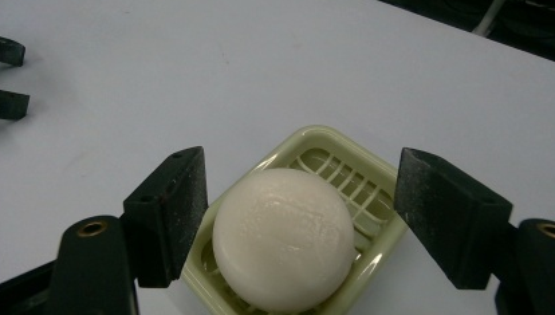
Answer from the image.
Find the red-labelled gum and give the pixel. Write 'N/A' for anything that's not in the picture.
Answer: N/A
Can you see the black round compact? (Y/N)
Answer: N
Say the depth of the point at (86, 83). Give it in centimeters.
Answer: The point at (86, 83) sits about 26.8 centimetres away.
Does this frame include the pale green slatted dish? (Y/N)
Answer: Y
